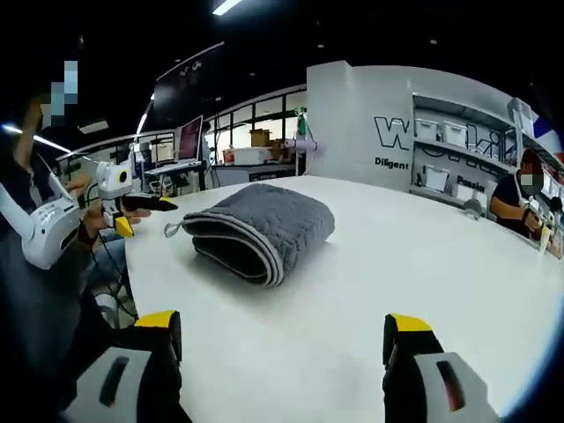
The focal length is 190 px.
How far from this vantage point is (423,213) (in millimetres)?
546

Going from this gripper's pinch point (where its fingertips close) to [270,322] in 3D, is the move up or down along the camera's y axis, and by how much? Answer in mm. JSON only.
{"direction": "down", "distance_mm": 42}

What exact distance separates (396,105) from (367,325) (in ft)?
9.45

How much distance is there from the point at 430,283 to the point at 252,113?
5.06m

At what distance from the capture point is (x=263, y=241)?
0.560ft

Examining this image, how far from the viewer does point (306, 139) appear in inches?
94.63

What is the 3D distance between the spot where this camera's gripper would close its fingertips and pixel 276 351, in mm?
60

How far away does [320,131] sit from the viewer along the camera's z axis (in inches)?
102.75

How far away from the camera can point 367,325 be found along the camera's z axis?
0.16 meters

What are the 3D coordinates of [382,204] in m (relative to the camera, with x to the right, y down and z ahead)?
(0.378, -0.088, 0.634)

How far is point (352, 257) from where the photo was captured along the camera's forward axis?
0.29 m

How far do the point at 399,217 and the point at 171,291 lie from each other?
596 millimetres

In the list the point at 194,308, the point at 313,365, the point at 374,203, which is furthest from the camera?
the point at 374,203

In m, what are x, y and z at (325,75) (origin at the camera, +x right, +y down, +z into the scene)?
(0.665, -2.402, 2.158)

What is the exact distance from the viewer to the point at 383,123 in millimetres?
2064

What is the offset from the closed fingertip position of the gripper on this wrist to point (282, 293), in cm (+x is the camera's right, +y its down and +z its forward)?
(-1.3, 2.5, 8.7)

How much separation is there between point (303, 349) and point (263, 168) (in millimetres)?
2471

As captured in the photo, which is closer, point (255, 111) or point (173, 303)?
point (173, 303)

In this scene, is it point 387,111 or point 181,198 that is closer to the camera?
point 181,198

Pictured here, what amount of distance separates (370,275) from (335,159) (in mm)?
2751

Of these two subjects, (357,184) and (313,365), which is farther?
(357,184)

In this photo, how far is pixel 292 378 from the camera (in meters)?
0.11

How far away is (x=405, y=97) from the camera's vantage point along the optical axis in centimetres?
169.0

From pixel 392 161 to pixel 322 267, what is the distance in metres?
2.60

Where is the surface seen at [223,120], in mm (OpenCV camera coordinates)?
(-1907, -3391, 4981)

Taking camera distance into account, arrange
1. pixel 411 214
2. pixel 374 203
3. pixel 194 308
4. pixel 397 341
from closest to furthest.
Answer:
pixel 397 341, pixel 194 308, pixel 411 214, pixel 374 203

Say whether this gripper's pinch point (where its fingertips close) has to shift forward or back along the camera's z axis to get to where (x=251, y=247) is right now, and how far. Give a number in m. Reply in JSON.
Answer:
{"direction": "forward", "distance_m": 0.046}
